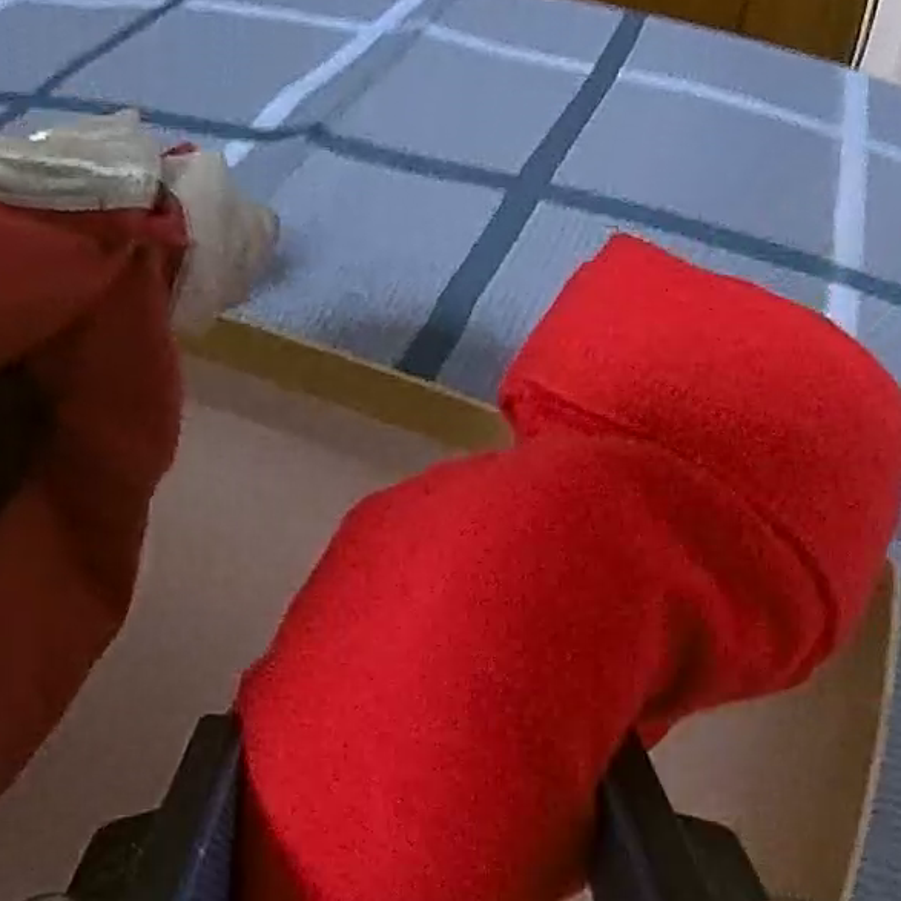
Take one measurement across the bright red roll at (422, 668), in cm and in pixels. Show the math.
Actual span ≈ 4.6 cm
Endpoints: (314, 570), (594, 823)
Span in the image = √((594 − 314)² + (823 − 570)²) = 377 px
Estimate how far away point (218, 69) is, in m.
0.35
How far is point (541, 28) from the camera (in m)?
0.37
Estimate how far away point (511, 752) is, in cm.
9.8
